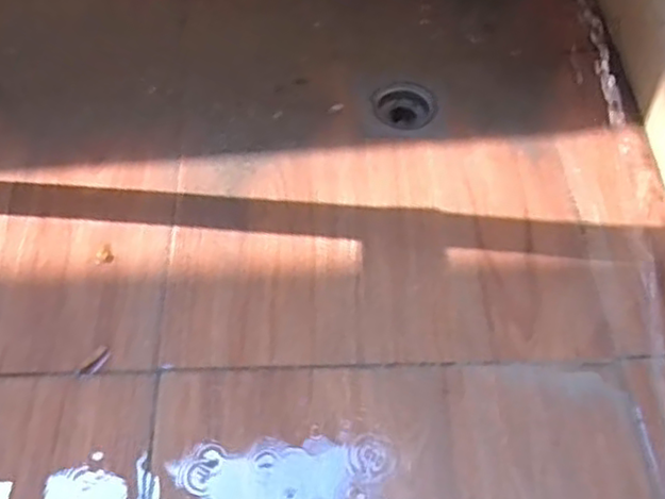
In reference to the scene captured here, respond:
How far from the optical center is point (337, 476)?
0.55 meters

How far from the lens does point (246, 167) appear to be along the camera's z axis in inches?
28.59

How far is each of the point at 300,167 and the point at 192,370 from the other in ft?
0.79

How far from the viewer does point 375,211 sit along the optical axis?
699 mm

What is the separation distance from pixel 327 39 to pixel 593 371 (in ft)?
1.53

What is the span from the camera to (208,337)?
0.61 meters

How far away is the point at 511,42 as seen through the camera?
82.8cm

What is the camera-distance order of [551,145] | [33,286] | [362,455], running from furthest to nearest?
[551,145] > [33,286] > [362,455]

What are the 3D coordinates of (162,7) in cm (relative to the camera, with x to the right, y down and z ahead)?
(-20.0, -28.4, 84.4)

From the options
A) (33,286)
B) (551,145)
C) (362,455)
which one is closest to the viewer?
(362,455)

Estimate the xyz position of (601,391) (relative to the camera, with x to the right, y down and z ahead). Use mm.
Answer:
(225, 119, 600)

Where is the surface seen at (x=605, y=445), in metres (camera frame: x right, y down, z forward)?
(0.220, 0.157, 0.576)

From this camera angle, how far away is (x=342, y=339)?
2.019 ft

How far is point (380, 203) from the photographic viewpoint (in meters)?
0.70

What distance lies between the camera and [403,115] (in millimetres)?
782

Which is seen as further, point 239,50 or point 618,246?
point 239,50

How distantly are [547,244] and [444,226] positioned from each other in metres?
0.10

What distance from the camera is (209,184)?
71.2 cm

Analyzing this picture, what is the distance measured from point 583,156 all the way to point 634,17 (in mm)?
186

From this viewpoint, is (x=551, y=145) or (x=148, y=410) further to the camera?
(x=551, y=145)

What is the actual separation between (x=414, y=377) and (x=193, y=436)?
186mm

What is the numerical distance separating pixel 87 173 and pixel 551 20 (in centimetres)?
55.0

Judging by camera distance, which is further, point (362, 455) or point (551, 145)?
point (551, 145)
